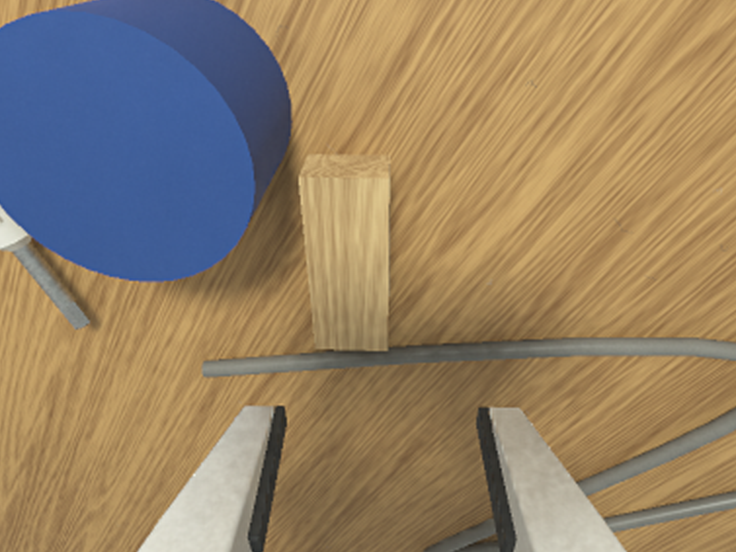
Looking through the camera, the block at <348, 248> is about 5 in away.
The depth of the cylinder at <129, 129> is 4 in.
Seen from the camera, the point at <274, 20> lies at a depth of 5 in.
